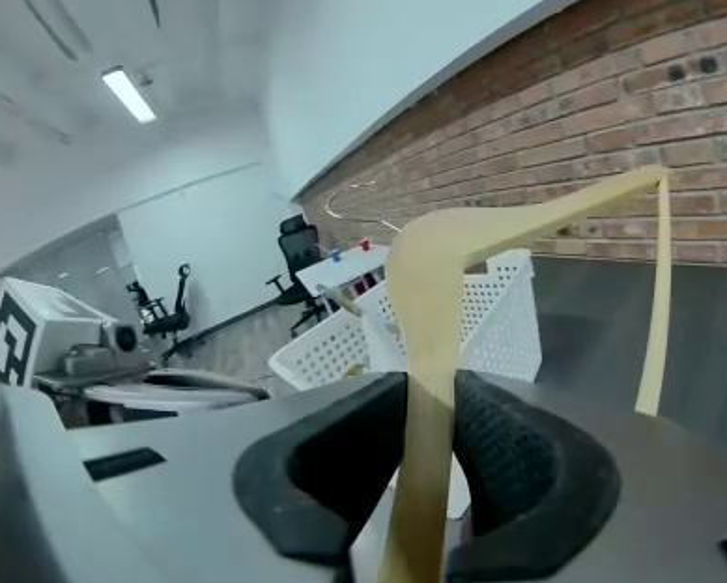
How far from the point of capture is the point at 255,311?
14.386 feet

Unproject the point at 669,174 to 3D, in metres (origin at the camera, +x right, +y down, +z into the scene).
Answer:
(0.661, -0.228, 0.354)

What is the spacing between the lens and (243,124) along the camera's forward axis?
12.285 ft

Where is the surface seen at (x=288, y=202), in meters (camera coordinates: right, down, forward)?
(-1.168, -1.305, 4.206)

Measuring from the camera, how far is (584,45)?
0.366 meters

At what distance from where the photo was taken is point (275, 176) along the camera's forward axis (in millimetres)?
4068

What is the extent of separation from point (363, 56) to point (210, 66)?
2.888 meters

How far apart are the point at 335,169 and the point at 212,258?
2726mm

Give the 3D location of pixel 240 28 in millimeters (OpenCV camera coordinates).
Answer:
(-1386, -2443, 2041)

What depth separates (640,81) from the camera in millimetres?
307

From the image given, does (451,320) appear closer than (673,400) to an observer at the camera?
Yes

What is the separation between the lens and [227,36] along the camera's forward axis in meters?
2.108

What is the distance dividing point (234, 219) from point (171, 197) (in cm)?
97.3

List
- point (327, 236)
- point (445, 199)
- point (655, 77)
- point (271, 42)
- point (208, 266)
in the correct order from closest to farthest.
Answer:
point (655, 77) < point (445, 199) < point (271, 42) < point (327, 236) < point (208, 266)

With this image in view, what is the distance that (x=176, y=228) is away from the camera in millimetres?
3793

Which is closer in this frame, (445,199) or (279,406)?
(279,406)

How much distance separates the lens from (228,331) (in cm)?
414.9

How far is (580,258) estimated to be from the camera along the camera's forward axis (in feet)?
2.210

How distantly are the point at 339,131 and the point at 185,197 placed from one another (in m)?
3.282

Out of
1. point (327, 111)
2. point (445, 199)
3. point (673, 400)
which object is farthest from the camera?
point (327, 111)

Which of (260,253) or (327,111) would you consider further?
(260,253)

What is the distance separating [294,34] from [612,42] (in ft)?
6.590

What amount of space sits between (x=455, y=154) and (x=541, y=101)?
0.429 metres
